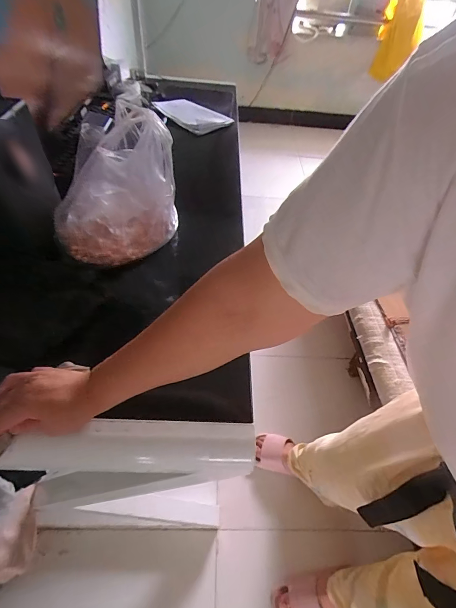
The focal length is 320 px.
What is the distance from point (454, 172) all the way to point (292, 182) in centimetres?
209.2

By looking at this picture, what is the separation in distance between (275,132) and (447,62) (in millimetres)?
2518

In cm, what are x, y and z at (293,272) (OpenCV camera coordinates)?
(4.8, -2.3, 23.4)

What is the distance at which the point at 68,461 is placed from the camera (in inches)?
15.79

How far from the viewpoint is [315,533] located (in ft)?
3.139

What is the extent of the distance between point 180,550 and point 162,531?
0.071 m

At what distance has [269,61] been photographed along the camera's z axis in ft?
7.025

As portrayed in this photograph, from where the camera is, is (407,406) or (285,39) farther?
(285,39)

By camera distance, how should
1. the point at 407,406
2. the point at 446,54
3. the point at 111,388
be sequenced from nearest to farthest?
the point at 446,54 → the point at 111,388 → the point at 407,406

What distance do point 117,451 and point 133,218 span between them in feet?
1.204

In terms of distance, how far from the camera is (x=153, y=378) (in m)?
0.355

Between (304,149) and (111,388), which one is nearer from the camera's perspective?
(111,388)

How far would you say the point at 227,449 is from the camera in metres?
0.410

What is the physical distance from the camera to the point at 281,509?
99.0 cm

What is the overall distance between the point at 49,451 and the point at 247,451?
0.242 meters

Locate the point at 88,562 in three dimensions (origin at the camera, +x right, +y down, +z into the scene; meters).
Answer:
(-0.376, 0.694, 0.869)

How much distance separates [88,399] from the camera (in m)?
0.364

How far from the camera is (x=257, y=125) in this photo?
90.76 inches

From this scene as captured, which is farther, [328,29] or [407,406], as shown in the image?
[328,29]

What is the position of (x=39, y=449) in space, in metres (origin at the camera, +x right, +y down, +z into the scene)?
(-0.226, 0.174, 0.387)

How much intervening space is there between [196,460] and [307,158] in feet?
7.590

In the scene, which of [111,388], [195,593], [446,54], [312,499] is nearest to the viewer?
[446,54]

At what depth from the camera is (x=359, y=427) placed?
580 millimetres
